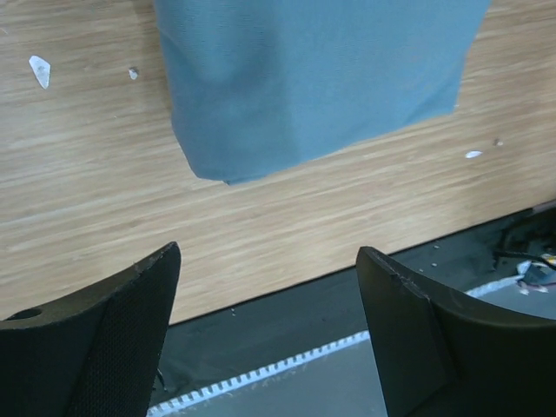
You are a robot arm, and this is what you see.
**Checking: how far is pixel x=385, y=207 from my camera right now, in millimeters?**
roughly 322 millimeters

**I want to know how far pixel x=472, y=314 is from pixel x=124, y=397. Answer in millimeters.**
roughly 93 millimeters

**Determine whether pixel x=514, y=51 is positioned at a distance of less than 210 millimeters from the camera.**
no

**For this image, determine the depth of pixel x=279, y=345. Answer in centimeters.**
roughly 37.3 centimeters

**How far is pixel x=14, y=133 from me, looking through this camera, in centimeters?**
roughly 19.5 centimeters

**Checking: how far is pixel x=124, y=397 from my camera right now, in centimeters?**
roughly 9.4 centimeters

